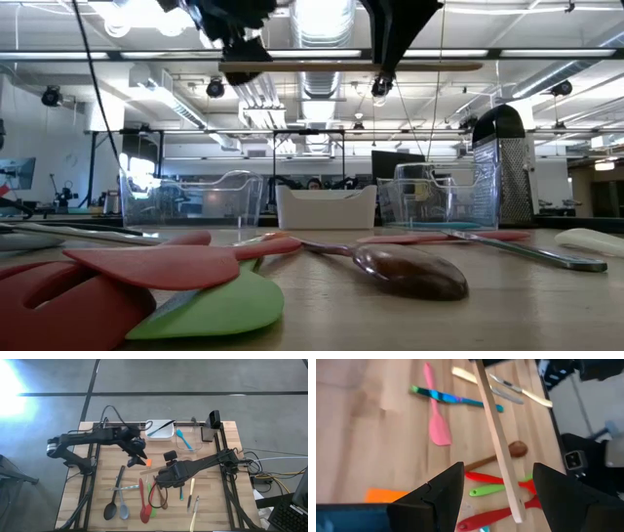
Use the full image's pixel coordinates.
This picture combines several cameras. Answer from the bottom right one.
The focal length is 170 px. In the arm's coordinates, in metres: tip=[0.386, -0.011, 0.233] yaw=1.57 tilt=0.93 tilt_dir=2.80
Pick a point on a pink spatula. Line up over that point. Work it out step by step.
Pink spatula: at (437, 428)
Spot straight below the gripper: (437, 508)
Offset right in the picture ≈ -0.024 m
Offset up in the picture ≈ 0.150 m
Picture right, in the arm's axes = (cos(yaw), sin(yaw)) = (cos(1.57), sin(1.57)) = (0.001, 1.000)
Picture up, in the arm's axes = (-sin(yaw), cos(yaw)) = (-1.000, 0.001)
Move = offset right × picture right + offset up × picture up = -0.024 × (0.001, 1.000) + 0.150 × (-1.000, 0.001) = (-0.150, -0.024) m
New position = tip + move = (0.386, -0.011) + (-0.150, -0.024) = (0.236, -0.035) m
Length of the move = √((-0.150)² + (-0.024)²) = 0.152 m
Lined up already (within 0.02 m)? 0.152 ≥ 0.02, so no
